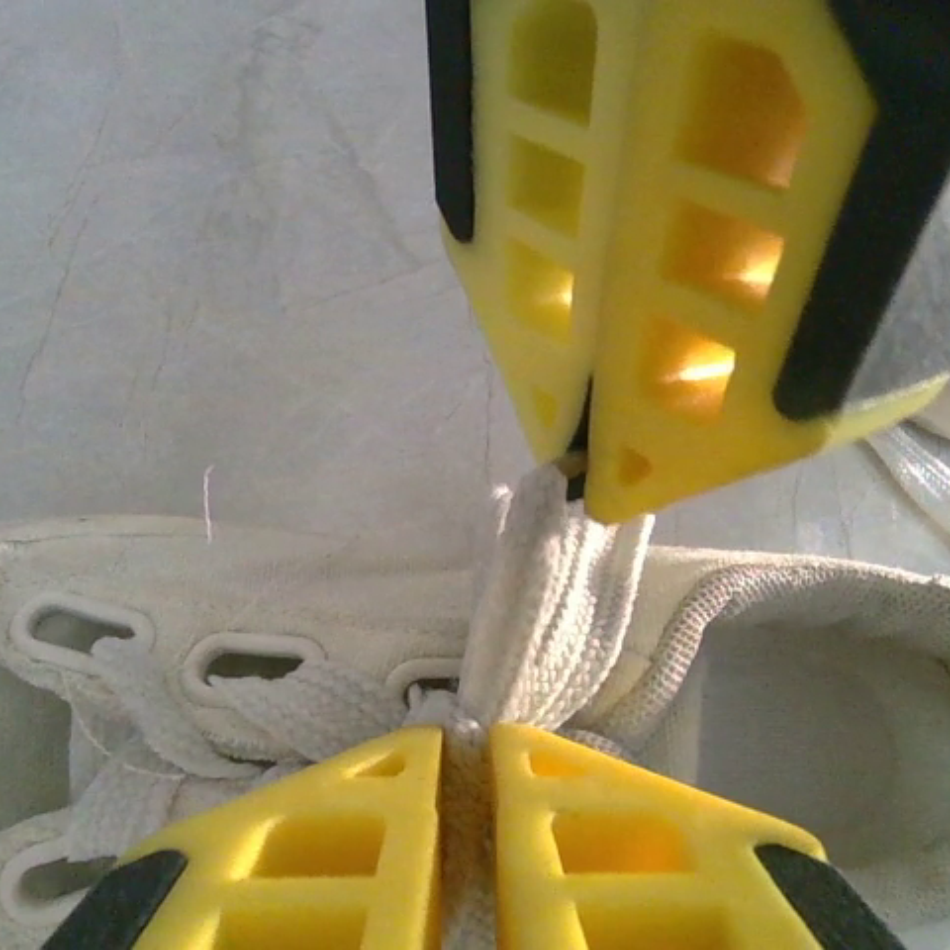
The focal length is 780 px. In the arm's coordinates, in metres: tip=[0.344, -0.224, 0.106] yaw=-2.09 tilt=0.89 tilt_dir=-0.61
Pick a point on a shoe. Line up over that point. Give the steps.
Shoe: pixel (915, 717)
Where the gripper would land: (424, 800)
Error right in the picture ≈ 0.121 m
Error up in the picture ≈ 0.017 m
Picture right, in the arm's axes = (cos(yaw), sin(yaw)) = (cos(-2.09), sin(-2.09)) = (-0.496, -0.868)
Picture up, in the arm's axes = (-sin(yaw), cos(yaw)) = (0.868, -0.496)
Move = error right · picture right + error up · picture up = 0.121 · (-0.496, -0.868) + 0.017 · (0.868, -0.496) = (-0.045, -0.113) m
Target = tip + move = (0.344, -0.224) + (-0.045, -0.113) = (0.299, -0.337) m
Length of the move = √((-0.045)² + (-0.113)²) = 0.122 m
Lined up already (within 0.02 m)? 0.122 ≥ 0.02, so no
